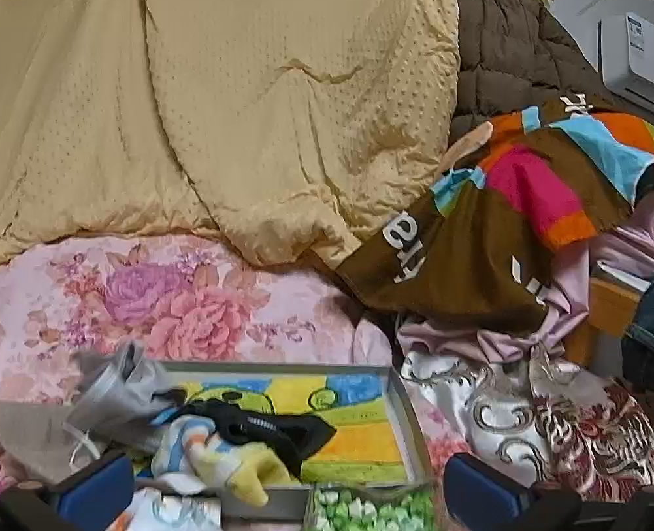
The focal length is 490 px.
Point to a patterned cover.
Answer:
(597,428)

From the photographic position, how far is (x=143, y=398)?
0.356 meters

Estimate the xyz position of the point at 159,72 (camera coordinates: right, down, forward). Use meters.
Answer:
(-0.337, -0.413, 0.913)

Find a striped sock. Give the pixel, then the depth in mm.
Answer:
(218,454), 307 mm

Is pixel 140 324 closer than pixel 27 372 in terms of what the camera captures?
No

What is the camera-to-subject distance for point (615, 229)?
0.528m

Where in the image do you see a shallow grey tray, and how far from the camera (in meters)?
[404, 415], 0.475 meters

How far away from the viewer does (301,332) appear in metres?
0.681

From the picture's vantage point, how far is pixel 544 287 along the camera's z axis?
552 millimetres

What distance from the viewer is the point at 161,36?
3.054ft

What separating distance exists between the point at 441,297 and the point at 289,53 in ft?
2.325

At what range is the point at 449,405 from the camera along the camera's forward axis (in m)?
0.524

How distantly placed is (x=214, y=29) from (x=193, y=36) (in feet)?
0.172

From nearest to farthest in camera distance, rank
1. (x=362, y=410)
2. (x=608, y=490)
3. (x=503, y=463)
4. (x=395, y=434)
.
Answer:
(x=608, y=490)
(x=503, y=463)
(x=395, y=434)
(x=362, y=410)

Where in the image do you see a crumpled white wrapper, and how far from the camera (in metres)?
(166, 530), 0.225 metres

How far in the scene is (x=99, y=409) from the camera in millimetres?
338

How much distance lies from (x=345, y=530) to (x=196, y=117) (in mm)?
822

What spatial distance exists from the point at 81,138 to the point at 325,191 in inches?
18.66

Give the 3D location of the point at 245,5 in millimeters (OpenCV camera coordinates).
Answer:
(-174, -619, 1013)

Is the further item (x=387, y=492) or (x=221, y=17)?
(x=221, y=17)

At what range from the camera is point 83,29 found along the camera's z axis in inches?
34.13
